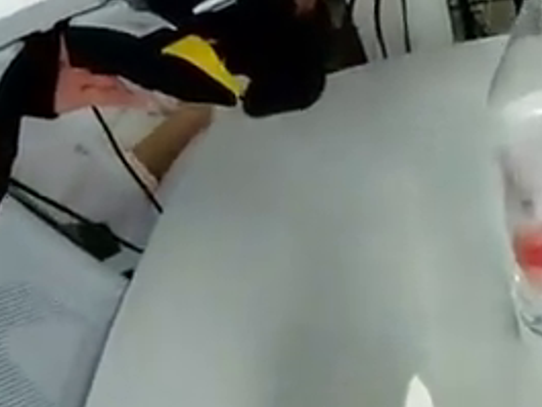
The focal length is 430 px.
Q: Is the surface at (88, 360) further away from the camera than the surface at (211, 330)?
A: Yes.
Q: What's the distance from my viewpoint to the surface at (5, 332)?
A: Approx. 0.271 m.
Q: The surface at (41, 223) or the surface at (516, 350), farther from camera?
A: The surface at (41, 223).
